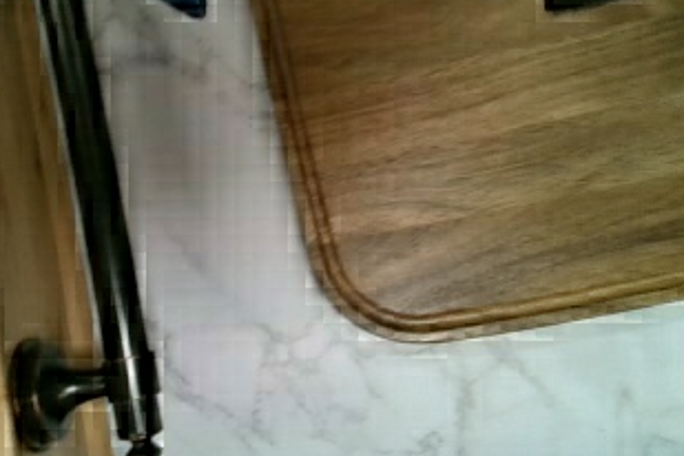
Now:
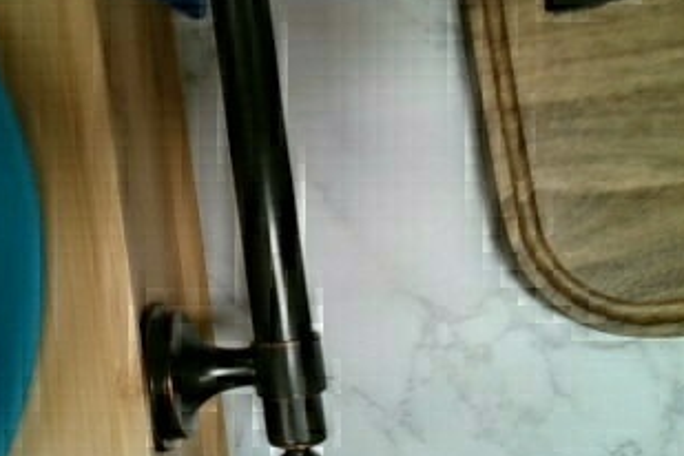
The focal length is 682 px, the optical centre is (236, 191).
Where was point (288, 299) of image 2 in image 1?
[129, 326]
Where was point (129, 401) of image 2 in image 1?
out of view
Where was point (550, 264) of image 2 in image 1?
[348, 290]
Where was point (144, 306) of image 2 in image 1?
[19, 340]
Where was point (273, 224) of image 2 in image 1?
[111, 270]
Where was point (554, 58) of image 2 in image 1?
[339, 133]
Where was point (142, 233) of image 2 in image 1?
[18, 285]
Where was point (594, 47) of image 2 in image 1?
[368, 123]
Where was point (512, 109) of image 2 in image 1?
[312, 174]
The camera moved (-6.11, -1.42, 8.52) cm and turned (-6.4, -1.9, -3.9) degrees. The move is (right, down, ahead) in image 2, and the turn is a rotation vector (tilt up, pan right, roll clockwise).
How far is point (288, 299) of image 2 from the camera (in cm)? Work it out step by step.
In image 1: (129, 326)
Lens distortion: small
With the camera's turn undone = (129, 326) rotated by (6.4, 1.9, 3.9) degrees = (147, 241)
Shift in x = 147 − 288 = -141 px
Pixels from centre = 147 − 236 = -89 px
Depth = (focal length × move right − pixels from centre × move ahead) ÷ shift = (682 × (-6.11) − (-89) × 8.52) ÷ (-141) = (-4167.02 − (-758.28)) ÷ (-141) = -3408.74 ÷ (-141) = 24.2 cm
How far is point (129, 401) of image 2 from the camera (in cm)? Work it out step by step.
In image 1: out of view, so can't triangulate
Depth by eye ≈ 20.2 cm
